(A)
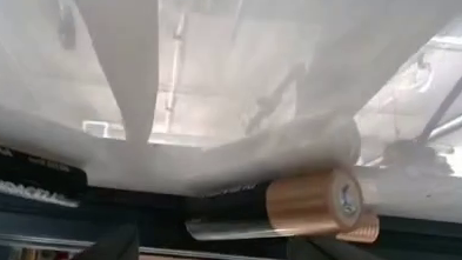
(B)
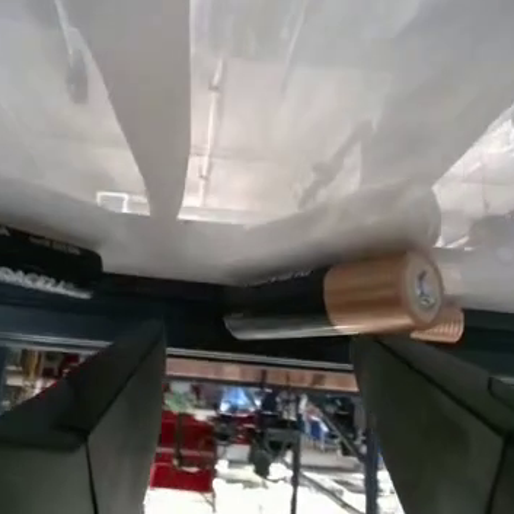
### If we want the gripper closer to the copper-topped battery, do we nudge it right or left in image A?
right

